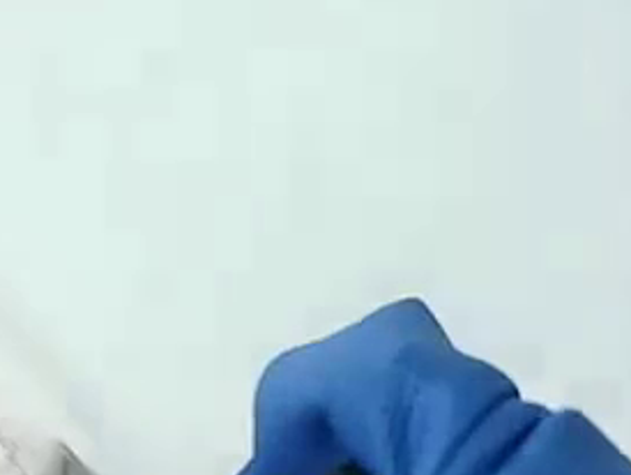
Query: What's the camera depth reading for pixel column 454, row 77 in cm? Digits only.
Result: 48.6
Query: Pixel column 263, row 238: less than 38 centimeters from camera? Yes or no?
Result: No
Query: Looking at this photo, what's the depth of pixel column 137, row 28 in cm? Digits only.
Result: 50.6
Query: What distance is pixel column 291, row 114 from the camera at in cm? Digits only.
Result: 50.3
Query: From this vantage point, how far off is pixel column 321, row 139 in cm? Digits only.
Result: 50.5
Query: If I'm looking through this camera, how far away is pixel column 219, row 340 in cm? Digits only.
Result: 55.4
